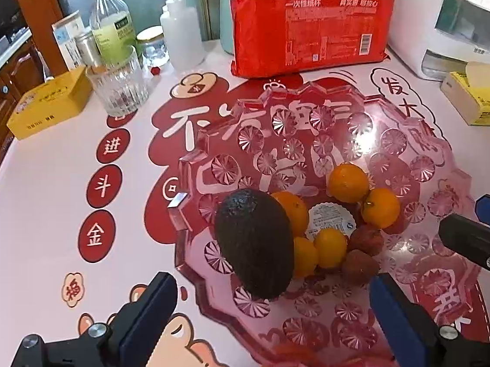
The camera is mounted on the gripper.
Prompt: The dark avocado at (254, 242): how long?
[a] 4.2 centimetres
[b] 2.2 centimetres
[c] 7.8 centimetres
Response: c

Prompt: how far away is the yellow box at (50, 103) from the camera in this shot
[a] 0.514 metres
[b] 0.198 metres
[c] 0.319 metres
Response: c

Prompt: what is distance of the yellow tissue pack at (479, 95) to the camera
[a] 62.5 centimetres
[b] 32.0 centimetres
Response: b

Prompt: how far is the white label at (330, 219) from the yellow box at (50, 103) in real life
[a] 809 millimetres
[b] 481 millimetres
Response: b

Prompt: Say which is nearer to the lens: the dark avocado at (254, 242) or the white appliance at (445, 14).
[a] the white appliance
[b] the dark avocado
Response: b

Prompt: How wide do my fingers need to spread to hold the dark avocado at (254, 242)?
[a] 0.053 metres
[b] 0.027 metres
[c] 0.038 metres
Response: a

